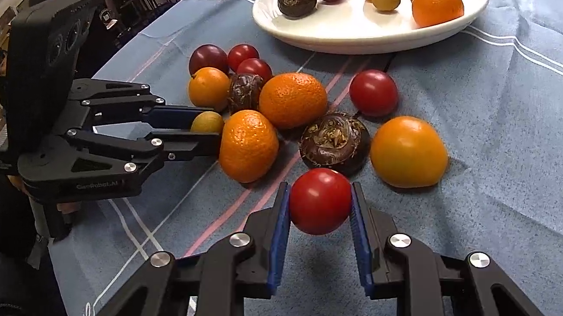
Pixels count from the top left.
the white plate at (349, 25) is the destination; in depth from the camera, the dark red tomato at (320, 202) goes farther
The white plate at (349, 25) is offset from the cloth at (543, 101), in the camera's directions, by 13.8 cm left, 8.0 cm up and 10.1 cm forward.
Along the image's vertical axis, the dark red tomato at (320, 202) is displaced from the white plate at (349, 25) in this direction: down.
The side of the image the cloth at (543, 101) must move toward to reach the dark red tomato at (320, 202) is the left.
